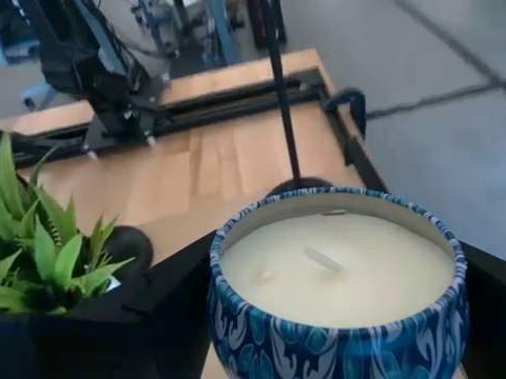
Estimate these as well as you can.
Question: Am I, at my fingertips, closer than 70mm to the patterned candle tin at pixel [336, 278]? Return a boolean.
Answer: true

